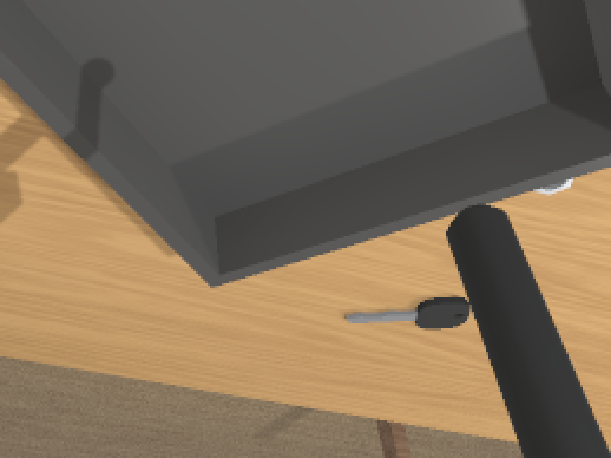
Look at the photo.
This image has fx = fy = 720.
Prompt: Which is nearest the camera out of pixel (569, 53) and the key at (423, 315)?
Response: pixel (569, 53)

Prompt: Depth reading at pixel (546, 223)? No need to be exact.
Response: 322 mm

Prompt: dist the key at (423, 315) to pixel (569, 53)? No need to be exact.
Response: 159 mm

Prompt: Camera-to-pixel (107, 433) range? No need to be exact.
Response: 2198 mm

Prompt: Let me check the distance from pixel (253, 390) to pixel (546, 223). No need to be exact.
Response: 188 mm

